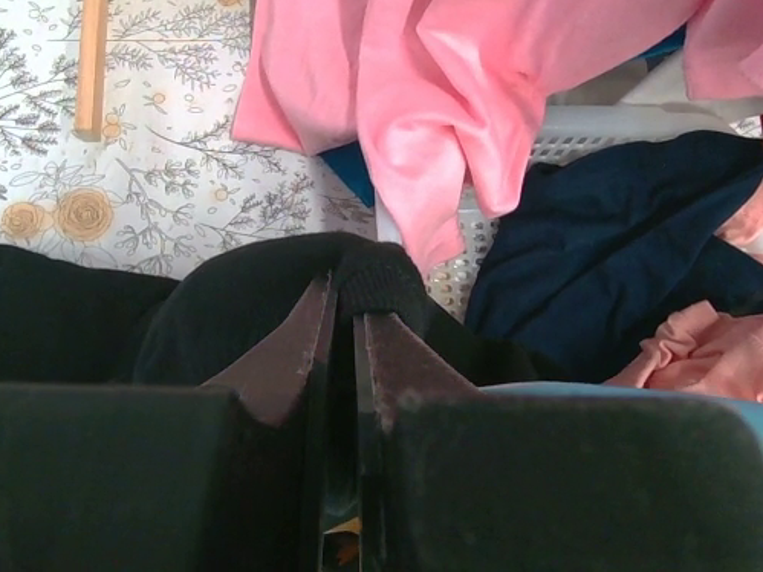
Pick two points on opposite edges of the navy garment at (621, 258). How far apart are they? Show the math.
Actual span ≈ 13.2 cm
Edge pixels: (595, 154), (641, 338)
Span in pixels = √((641 − 595)² + (338 − 154)²) = 190 px
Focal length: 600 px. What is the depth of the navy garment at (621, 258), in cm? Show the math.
Depth = focal length × actual span / span in pixels = 600 × 13.2 / 190 = 41.7 cm
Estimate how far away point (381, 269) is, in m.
0.13
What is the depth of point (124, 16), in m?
0.46
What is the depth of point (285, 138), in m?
0.45
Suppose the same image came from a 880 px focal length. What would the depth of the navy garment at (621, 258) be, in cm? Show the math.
Depth = focal length × actual span / span in pixels = 880 × 13.2 / 190 = 61.1 cm
